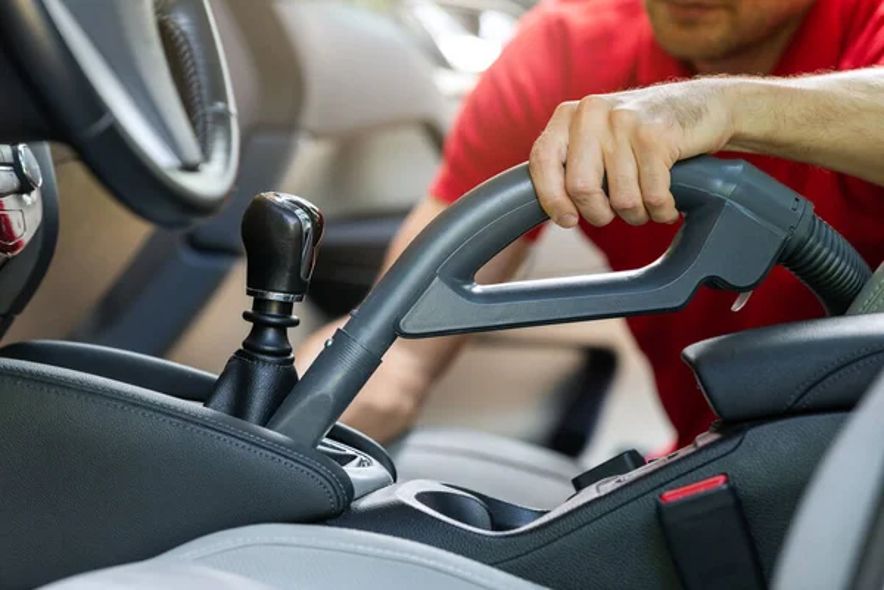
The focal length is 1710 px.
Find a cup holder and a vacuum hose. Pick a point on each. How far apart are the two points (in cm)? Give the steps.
Cup holder: at (478, 509), depth ≈ 139.1 cm
Vacuum hose: at (827, 266), depth ≈ 139.5 cm
Difference in the image plane ≈ 34.7 cm
Depth difference = 139.5 - 139.1 = 0.4 cm
Straight-line distance = √(difference in the image plane² + depth difference²) = √(34.7² + 0.4²) = 34.7 cm
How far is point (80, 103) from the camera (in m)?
1.194
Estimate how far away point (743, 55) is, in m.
1.806
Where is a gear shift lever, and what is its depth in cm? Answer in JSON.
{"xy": [271, 306], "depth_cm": 134.8}
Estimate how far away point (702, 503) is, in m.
1.231
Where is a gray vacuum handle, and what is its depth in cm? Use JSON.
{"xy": [511, 210], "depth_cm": 132.5}
